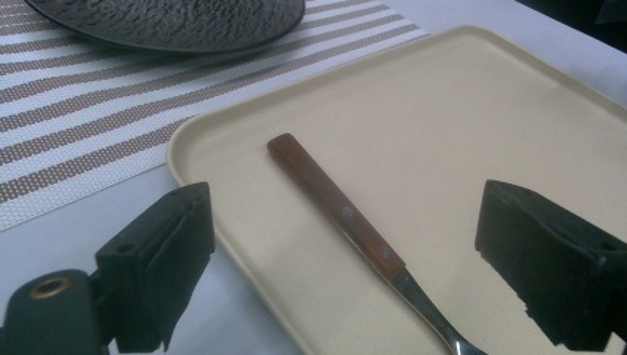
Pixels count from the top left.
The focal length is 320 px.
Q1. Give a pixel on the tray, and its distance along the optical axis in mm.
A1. (444, 133), 241 millimetres

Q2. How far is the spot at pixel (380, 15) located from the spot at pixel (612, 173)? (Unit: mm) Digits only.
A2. 263

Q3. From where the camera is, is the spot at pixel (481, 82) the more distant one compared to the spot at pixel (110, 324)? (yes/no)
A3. yes

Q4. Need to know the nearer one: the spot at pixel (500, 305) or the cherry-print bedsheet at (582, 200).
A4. cherry-print bedsheet not found

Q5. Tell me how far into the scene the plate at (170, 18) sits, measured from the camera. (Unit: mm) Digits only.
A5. 251

